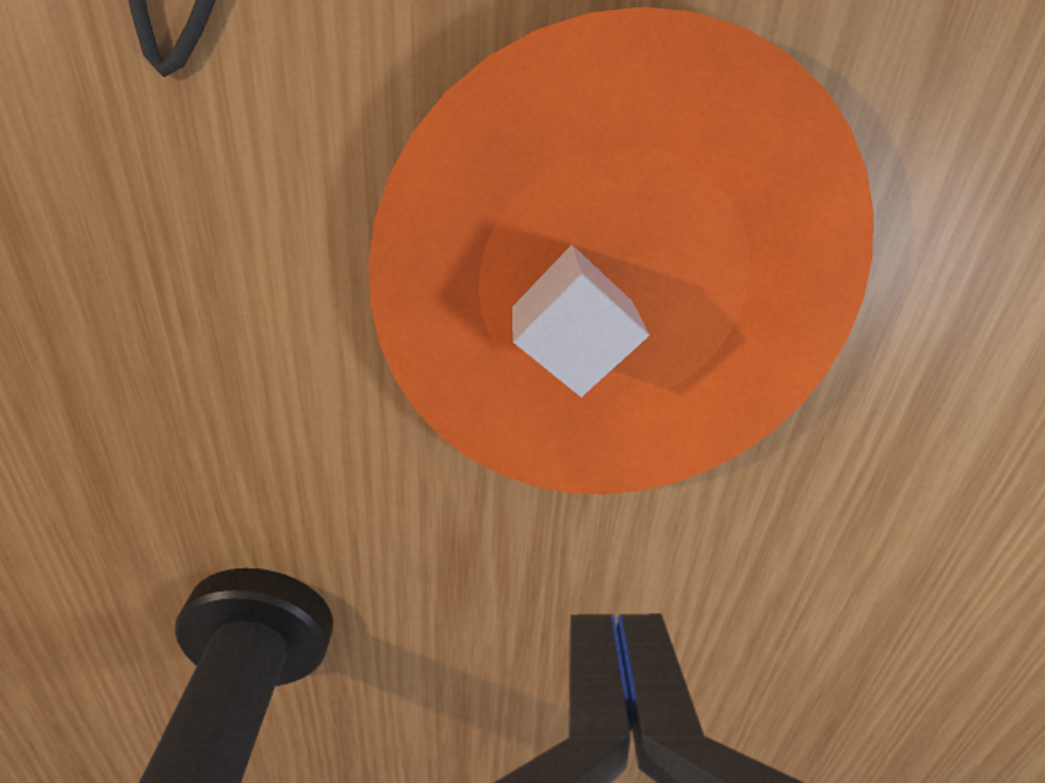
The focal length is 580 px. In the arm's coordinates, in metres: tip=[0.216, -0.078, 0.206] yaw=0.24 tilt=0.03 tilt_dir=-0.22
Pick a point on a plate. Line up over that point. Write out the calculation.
Plate: at (661, 209)
Going straight down, the gripper lands at: (561, 352)
Error right in the image ≈ 0.044 m
Error up in the image ≈ 0.047 m
Image right, in the arm's axes = (cos(yaw), sin(yaw)) = (cos(0.24), sin(0.24)) = (0.971, 0.238)
Image up, in the arm's axes = (-sin(yaw), cos(yaw)) = (-0.238, 0.971)
Move = error right · image right + error up · image up = 0.044 · (0.971, 0.238) + 0.047 · (-0.238, 0.971) = (0.032, 0.056) m
Goal = tip + move = (0.216, -0.078) + (0.032, 0.056) = (0.248, -0.022) m
Length of the move = √(0.032² + 0.056²) = 0.064 m
Lined up already (within 0.02 m)? 0.064 ≥ 0.02, so no
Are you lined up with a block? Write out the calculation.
Block: at (576, 322)
Going straight down, the gripper lands at: (561, 352)
Error right in the image ≈ 0.006 m
Error up in the image ≈ 0.013 m
Image right, in the arm's axes = (cos(yaw), sin(yaw)) = (cos(0.24), sin(0.24)) = (0.971, 0.238)
Image up, in the arm's axes = (-sin(yaw), cos(yaw)) = (-0.238, 0.971)
Move = error right · image right + error up · image up = 0.006 · (0.971, 0.238) + 0.013 · (-0.238, 0.971) = (0.003, 0.014) m
Goal = tip + move = (0.216, -0.078) + (0.003, 0.014) = (0.219, -0.064) m
Length of the move = √(0.003² + 0.014²) = 0.014 m
Lined up (within 0.02 m)? 0.014 < 0.02, so yes
